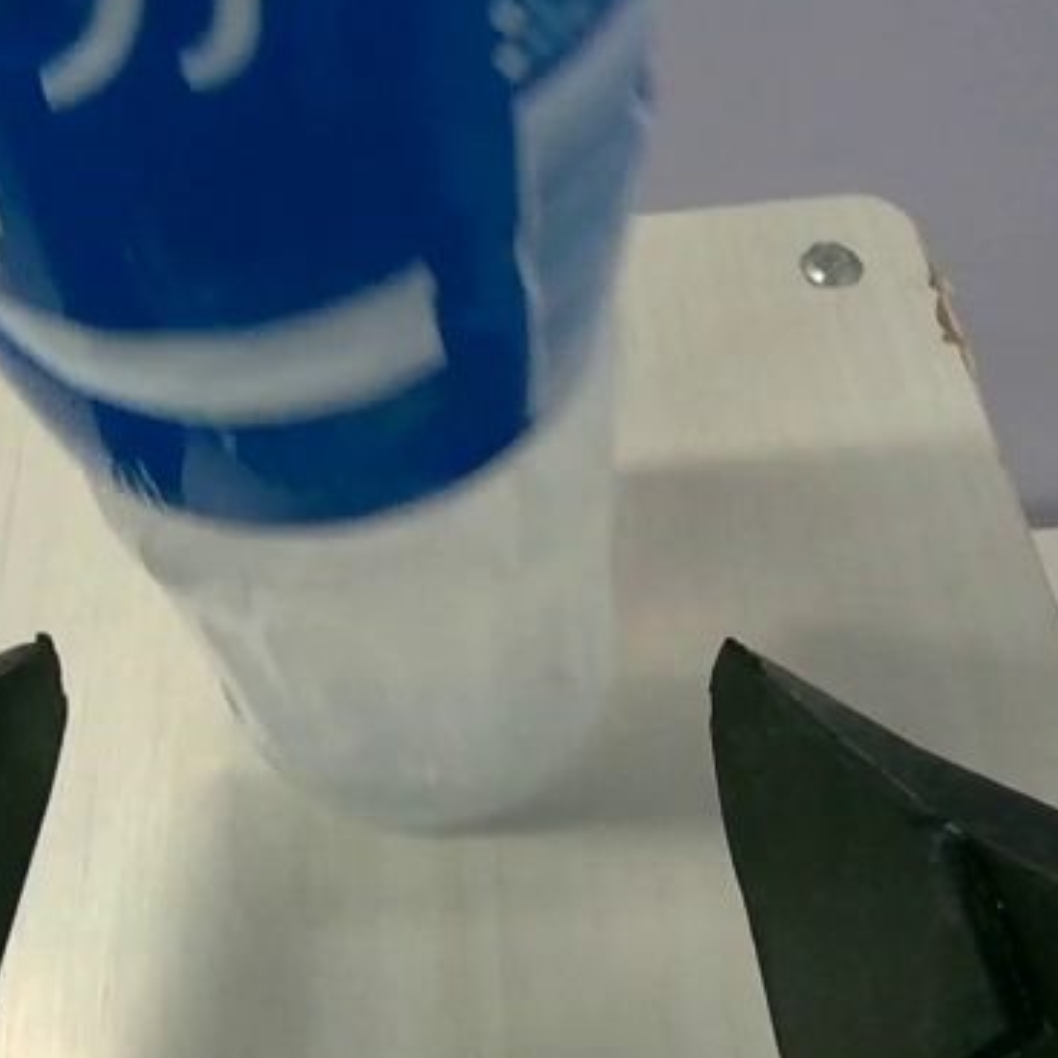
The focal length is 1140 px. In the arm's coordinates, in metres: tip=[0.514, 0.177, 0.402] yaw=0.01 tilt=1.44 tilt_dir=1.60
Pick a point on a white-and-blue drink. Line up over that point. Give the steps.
White-and-blue drink: at (255, 136)
Where the gripper would land: (418, 776)
Offset right in the picture ~ 0.008 m (as if seen from straight overhead; perspective puts the point's pixel left of the landing spot)
Offset up in the picture ~ -0.013 m (as if seen from straight overhead; perspective puts the point's pixel above the landing spot)
Picture right, in the arm's axes = (cos(yaw), sin(yaw)) = (cos(0.01), sin(0.01)) = (1.000, 0.010)
Picture up, in the arm's axes = (-sin(yaw), cos(yaw)) = (-0.010, 1.000)
Move = offset right * picture right + offset up * picture up = 0.008 * (1.000, 0.010) + (-0.013) * (-0.010, 1.000) = (0.008, -0.013) m
Target = tip + move = (0.514, 0.177) + (0.008, -0.013) = (0.522, 0.164) m
Length of the move = sqrt(0.008**2 + (-0.013)**2) = 0.015 m
Lined up before the move (within 0.02 m)? 0.015 < 0.02, so yes
